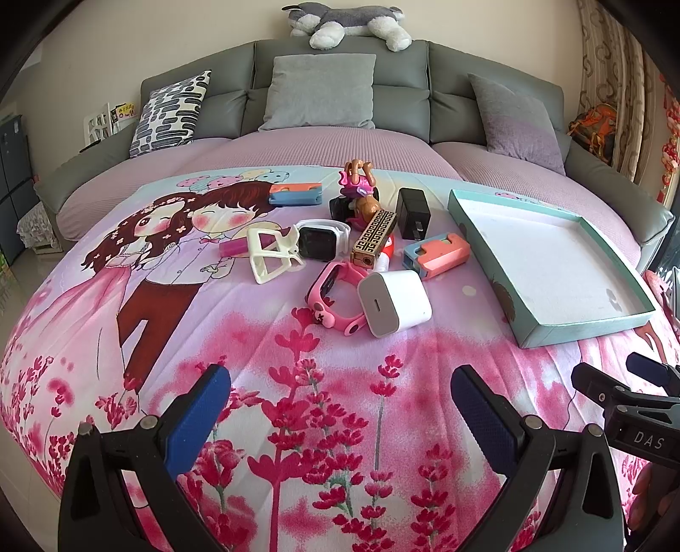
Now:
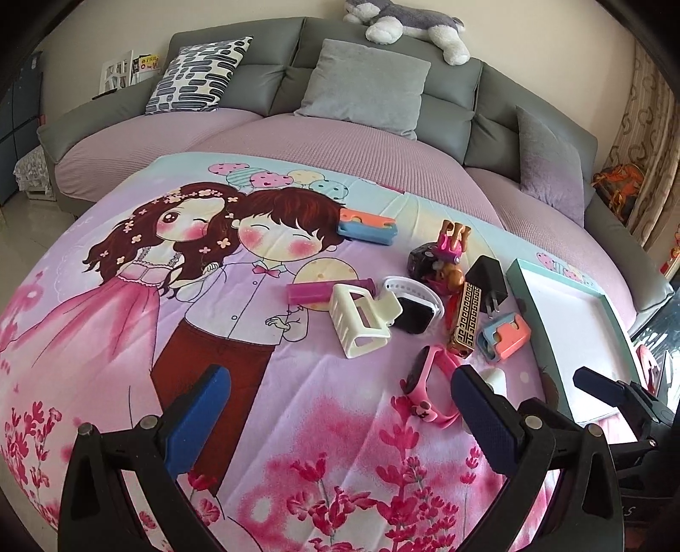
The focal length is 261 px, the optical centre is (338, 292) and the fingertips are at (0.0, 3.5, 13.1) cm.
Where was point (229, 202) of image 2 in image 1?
[188, 202]
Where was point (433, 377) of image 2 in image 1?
[341, 290]
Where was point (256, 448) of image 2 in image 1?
[172, 354]
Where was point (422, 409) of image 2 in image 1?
[317, 313]
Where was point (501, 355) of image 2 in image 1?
[426, 267]
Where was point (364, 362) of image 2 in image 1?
[273, 285]
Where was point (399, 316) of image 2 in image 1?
[299, 241]
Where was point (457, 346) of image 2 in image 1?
[356, 255]
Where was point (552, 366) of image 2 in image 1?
[500, 275]
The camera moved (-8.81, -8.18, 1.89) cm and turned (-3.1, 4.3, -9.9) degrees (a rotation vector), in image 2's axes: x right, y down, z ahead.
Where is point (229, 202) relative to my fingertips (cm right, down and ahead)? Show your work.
Same point in image 1: (188, 202)
Lens distortion: too large to triangulate
Depth ≈ 28.4 cm
Right of the camera ≈ -13.3 cm
Down from the camera ≈ -10.9 cm
Offset = (right, down, depth) − fingertips = (-13.3, -10.9, 28.4) − (0.0, 3.5, 13.1) = (-13.3, -14.4, 15.3) cm
Between the fingers? no
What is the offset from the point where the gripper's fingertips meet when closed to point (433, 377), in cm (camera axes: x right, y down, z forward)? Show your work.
Same point in image 1: (341, 290)
Lens distortion: too large to triangulate
Depth ≈ 19.5 cm
Right of the camera ≈ 7.7 cm
Down from the camera ≈ 7.0 cm
Offset = (right, down, depth) − fingertips = (7.7, 7.0, 19.5) − (0.0, 3.5, 13.1) = (7.7, 3.5, 6.4) cm
Between the fingers? no
